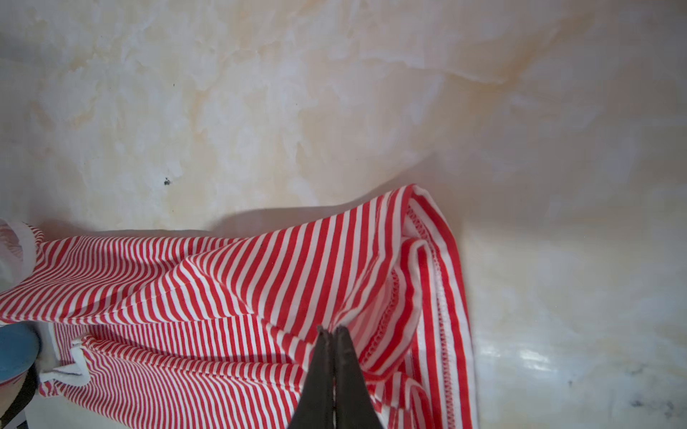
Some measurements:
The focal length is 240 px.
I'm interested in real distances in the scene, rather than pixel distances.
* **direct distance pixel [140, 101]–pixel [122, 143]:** 4.9 cm
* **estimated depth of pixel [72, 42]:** 25.2 cm
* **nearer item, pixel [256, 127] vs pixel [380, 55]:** pixel [380, 55]
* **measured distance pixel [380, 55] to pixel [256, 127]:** 9.4 cm
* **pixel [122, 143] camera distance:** 23.8 cm
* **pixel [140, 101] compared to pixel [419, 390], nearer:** pixel [419, 390]
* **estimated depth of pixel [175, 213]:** 21.7 cm
